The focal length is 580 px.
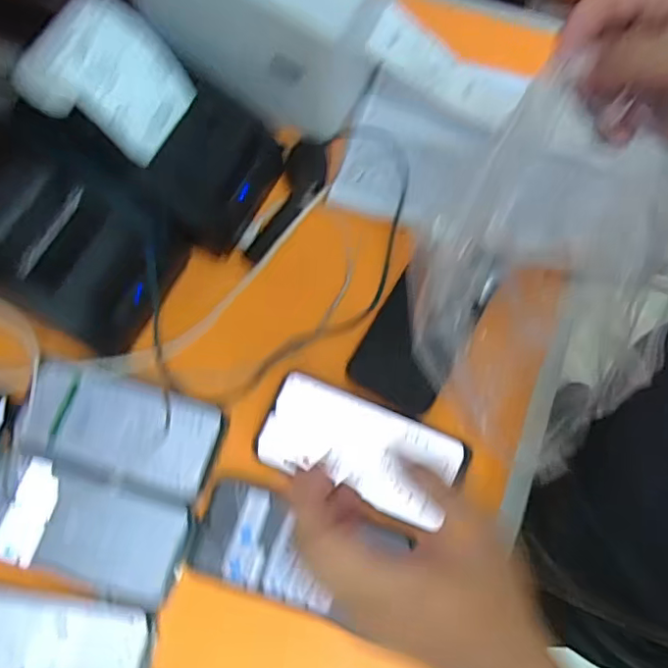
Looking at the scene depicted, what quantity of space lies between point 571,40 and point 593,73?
2.5cm

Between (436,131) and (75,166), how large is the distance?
0.33 m

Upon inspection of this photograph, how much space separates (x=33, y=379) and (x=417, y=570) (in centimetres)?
37.6

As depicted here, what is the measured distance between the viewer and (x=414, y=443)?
1.559 feet

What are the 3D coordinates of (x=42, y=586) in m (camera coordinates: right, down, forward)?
(-0.224, 0.194, 0.434)

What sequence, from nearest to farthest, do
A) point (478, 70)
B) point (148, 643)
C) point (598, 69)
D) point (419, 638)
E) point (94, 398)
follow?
point (419, 638) → point (598, 69) → point (148, 643) → point (94, 398) → point (478, 70)

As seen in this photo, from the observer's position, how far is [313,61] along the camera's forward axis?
0.53m

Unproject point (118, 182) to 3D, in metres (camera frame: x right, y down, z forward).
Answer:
(-0.177, -0.123, 0.481)

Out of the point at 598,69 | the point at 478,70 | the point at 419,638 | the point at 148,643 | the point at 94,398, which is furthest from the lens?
the point at 478,70

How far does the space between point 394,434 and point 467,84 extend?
0.34 meters

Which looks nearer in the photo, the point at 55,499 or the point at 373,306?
the point at 55,499

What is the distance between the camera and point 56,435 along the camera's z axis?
47.3 centimetres

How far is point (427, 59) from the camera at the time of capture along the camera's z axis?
0.56 m

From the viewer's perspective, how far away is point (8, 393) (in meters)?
0.48

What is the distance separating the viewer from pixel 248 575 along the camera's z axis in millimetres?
436

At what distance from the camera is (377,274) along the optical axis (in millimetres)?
535

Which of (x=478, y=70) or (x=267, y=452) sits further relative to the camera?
(x=478, y=70)

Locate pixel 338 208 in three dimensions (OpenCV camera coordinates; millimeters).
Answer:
(5, -119, 560)

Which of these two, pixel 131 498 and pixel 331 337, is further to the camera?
pixel 331 337

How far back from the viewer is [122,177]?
0.48m

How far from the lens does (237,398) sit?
1.634 feet

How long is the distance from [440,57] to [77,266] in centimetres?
38.7

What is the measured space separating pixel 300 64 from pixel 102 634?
1.624 ft
